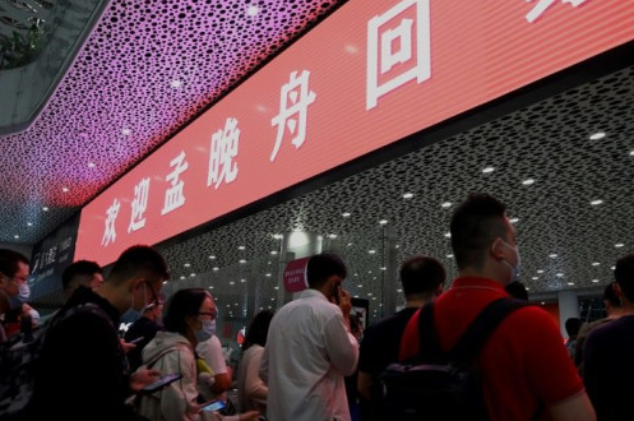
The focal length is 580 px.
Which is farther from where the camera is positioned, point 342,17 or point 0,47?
point 0,47

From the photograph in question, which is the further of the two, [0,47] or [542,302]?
[542,302]

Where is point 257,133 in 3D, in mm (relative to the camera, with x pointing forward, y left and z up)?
(6082, 616, 805)

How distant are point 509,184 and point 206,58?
3835 millimetres

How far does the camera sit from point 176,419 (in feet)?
8.50

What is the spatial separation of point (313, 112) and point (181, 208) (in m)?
3.18

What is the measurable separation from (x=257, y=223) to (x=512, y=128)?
4033 mm

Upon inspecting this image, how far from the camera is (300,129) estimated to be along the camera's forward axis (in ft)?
17.5

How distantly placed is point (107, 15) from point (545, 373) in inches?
222

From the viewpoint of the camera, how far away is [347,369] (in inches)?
112

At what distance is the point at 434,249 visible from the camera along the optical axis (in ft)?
37.3

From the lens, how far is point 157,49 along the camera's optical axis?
251 inches

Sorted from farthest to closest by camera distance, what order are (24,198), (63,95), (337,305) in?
(24,198)
(63,95)
(337,305)

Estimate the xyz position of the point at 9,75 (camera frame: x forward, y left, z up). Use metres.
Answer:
(9.13, 4.64, 2.05)

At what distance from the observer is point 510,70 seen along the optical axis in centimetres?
331

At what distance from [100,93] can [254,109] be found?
2.52 meters

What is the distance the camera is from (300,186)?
528cm

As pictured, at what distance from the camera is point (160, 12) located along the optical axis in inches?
222

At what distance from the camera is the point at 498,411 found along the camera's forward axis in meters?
1.30

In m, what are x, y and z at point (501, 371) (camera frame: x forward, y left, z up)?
(1.30, -0.41, -0.36)

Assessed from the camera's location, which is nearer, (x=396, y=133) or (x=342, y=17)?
(x=396, y=133)

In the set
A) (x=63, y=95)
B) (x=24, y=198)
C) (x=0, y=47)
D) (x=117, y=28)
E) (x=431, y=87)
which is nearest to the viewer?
(x=431, y=87)

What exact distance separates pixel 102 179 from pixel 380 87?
831 centimetres
